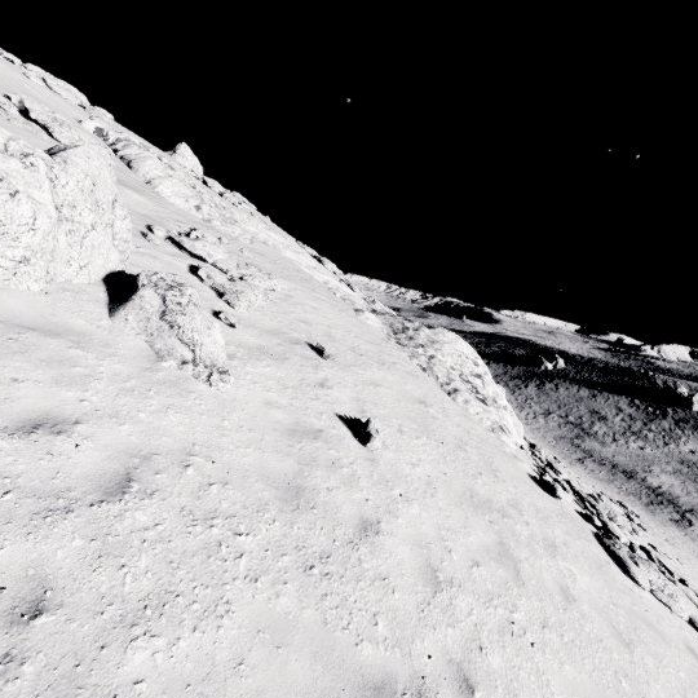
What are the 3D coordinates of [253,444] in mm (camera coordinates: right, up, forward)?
(-1432, -1430, 6387)

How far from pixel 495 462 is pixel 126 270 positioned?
1102 centimetres

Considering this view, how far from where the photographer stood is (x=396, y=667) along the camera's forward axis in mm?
4328

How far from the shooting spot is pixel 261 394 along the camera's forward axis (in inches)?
309

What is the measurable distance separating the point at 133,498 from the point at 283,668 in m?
2.22

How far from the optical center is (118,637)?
10.9ft

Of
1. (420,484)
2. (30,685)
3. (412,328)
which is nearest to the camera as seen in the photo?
(30,685)

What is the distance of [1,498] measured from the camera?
12.5 feet

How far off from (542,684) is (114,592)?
5.07m

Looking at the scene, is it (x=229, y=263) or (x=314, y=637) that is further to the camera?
(x=229, y=263)

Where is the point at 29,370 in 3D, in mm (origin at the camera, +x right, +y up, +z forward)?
(-3954, -253, 5258)

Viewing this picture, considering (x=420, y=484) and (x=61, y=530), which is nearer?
(x=61, y=530)

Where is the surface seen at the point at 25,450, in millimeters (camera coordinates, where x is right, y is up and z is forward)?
(-3270, -1017, 4329)

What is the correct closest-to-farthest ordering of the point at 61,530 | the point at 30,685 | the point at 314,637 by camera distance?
the point at 30,685, the point at 61,530, the point at 314,637

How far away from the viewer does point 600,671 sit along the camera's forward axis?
600 cm

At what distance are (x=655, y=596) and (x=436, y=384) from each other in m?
8.96

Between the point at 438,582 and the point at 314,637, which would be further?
the point at 438,582

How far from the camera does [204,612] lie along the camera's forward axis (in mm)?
3821

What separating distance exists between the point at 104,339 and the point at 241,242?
12.9 metres

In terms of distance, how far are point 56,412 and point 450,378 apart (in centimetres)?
1530

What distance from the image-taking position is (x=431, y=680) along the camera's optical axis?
4.41m

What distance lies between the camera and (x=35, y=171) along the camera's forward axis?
6.72 m

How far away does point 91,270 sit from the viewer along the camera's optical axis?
7.98 m
